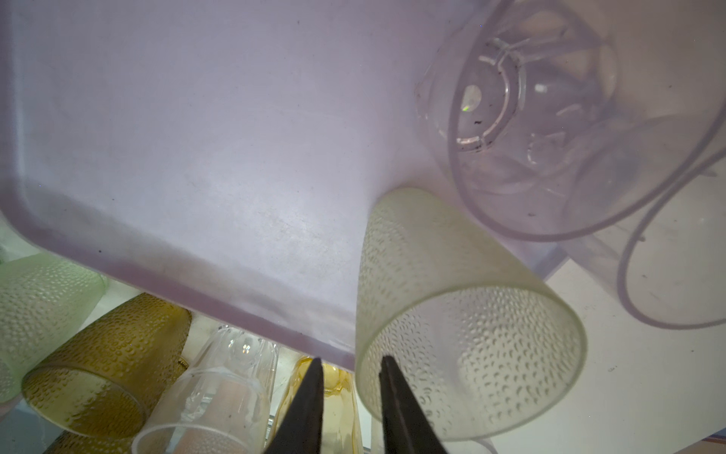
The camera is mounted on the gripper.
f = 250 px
(1) If y counts upward from the bottom of the image, does min(y of the frosted tumbler near 51,292, y of the amber tumbler near 94,388) equal the y of the frosted tumbler near 51,292?
Solution: No.
(2) Picture a shutter sliding up over the image from the bottom. Which gets covered first: the amber tumbler near 94,388 or the frosted tumbler near 51,292?
Solution: The amber tumbler.
(3) If the two vertical halves of the frame changed places, would the frosted tumbler near 51,292 be found to the left of the centre line?
Solution: No.
